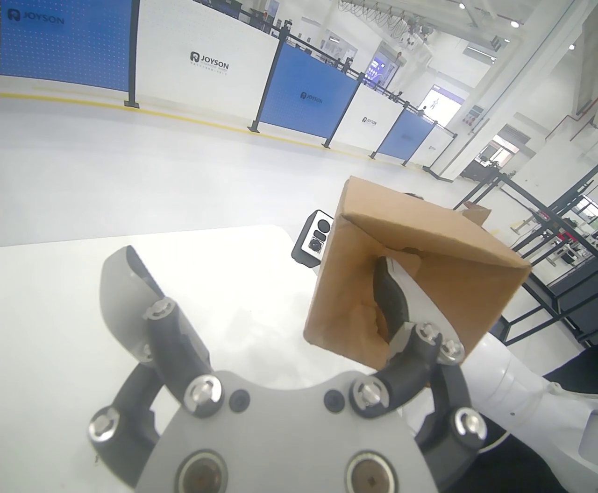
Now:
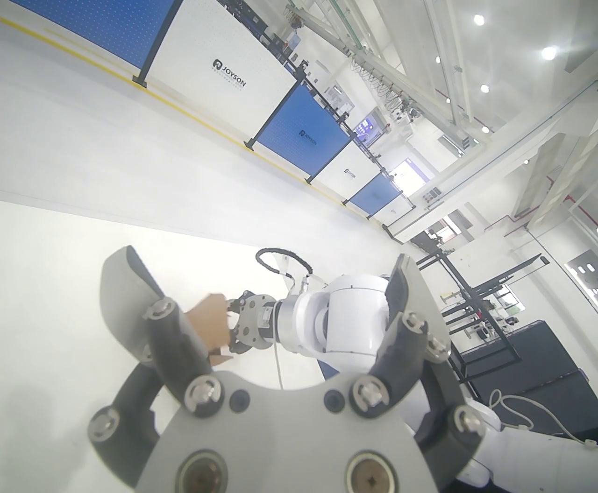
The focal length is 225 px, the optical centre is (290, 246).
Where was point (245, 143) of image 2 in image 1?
[249, 127]
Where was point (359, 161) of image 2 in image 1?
[376, 104]
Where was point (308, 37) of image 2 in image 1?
out of view
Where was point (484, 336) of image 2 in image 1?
[570, 260]
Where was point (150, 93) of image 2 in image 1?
[144, 111]
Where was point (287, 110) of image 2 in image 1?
[279, 76]
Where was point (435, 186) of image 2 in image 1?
[474, 104]
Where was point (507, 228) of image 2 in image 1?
[571, 130]
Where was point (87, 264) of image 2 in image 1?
[55, 289]
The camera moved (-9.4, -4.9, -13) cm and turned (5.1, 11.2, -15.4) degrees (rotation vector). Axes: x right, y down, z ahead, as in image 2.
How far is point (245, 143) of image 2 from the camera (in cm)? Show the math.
Same point in image 1: (249, 127)
Lens distortion: small
With the camera's turn undone = (249, 127) rotated by (-5.1, -11.2, 15.4) degrees = (236, 135)
Shift in x = 236 - 245 = -9 px, too small to triangulate
Estimated depth ≈ 318.0 cm
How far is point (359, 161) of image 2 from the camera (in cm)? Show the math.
Same point in image 1: (376, 104)
Lens distortion: small
With the camera's turn undone = (376, 104) rotated by (-5.1, -11.2, 15.4) degrees = (354, 157)
Shift in x = 354 - 359 = -5 px, too small to triangulate
Estimated depth ≈ 421.8 cm
